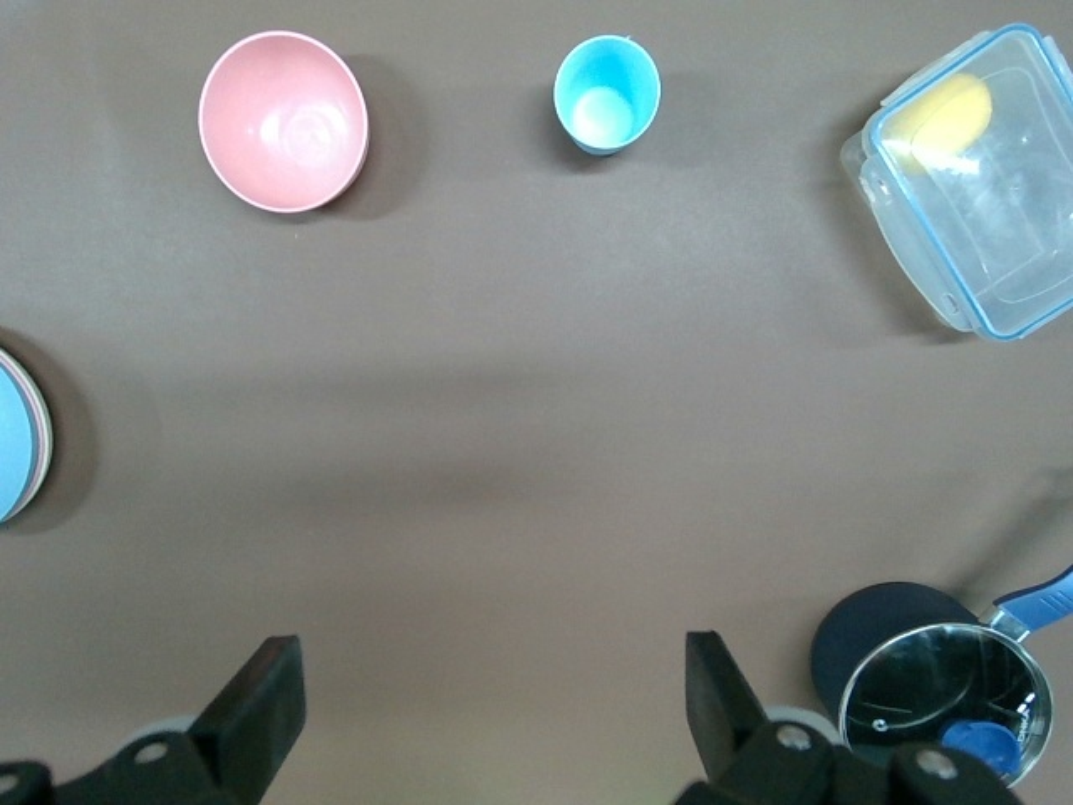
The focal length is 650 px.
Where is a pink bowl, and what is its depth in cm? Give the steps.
Position in the image: (282, 119)
Opposite edges: (198, 122), (369, 122)
Apparent size = 369 - 198 = 171 px
Physical size ~ 13.7 cm
Distance = focal length * physical size / apparent size = 650 * 13.7 / 171 = 52.1 cm
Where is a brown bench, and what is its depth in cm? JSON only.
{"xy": [539, 453], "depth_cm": 59.2}
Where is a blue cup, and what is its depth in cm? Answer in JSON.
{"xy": [606, 93], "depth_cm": 53.2}
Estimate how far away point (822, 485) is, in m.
0.58
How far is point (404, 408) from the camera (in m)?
0.59
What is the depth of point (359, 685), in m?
0.64
